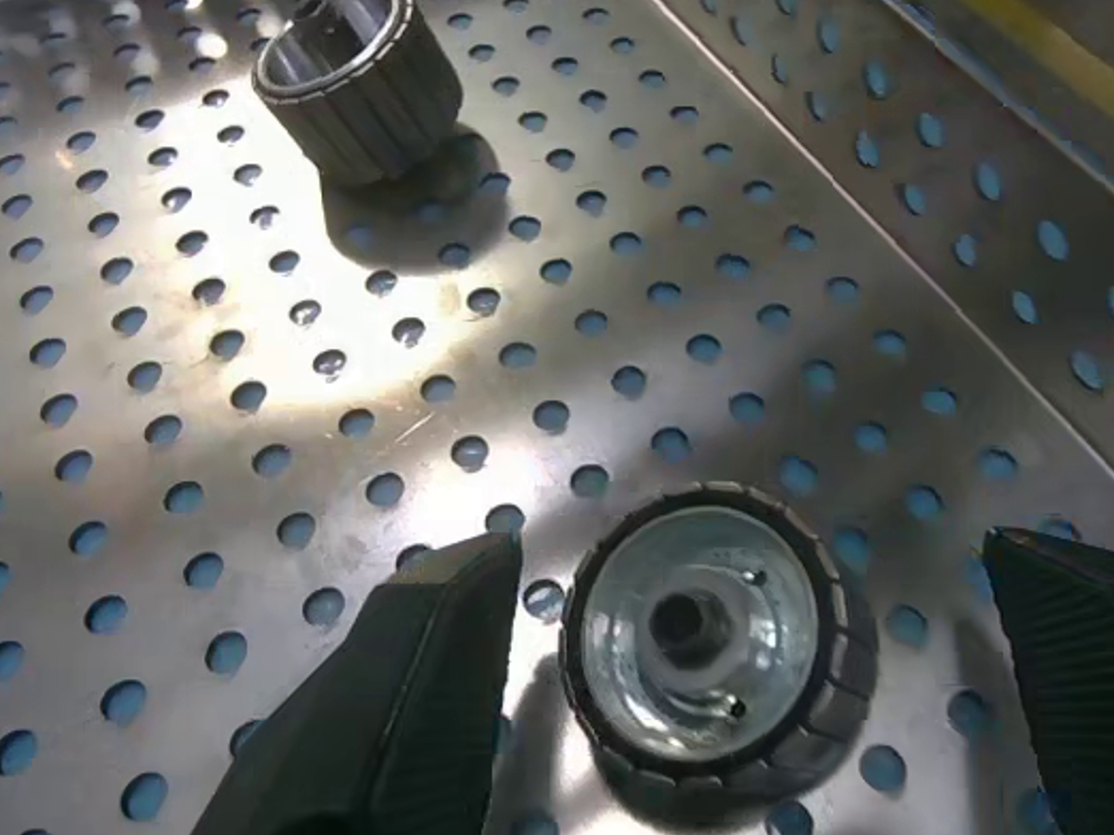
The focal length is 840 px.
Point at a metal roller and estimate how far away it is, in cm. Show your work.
Position in the image: (356, 77)
Opposite edges: (288, 131), (434, 35)
Size in pixels = sqrt((434 - 288)^2 + (131 - 35)^2) = 175 px
Actual size ≈ 3.4 cm
Depth = focal length * actual size / size in pixels = 840 * 3.4 / 175 = 16.3 cm
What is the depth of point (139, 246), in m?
0.164
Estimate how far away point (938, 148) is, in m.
0.143
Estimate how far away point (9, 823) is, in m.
0.109
